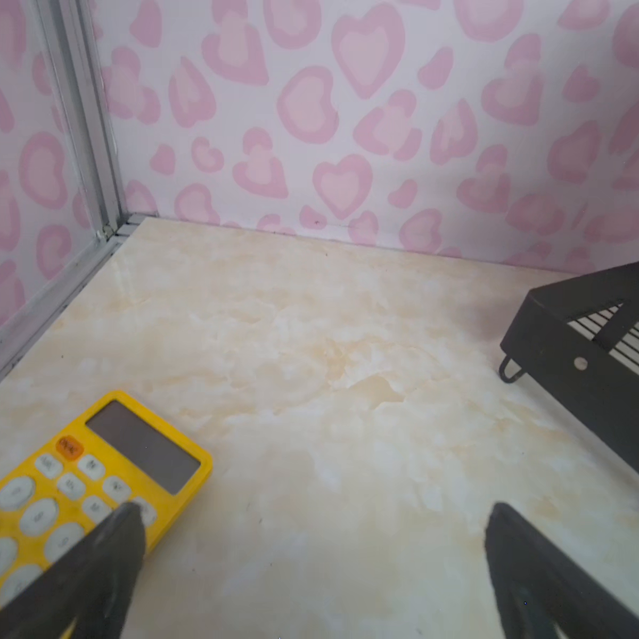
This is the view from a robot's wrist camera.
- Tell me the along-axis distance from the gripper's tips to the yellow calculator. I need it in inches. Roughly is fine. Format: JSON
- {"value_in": 3}
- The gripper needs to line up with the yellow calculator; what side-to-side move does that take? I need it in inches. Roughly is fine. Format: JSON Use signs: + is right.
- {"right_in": -4}
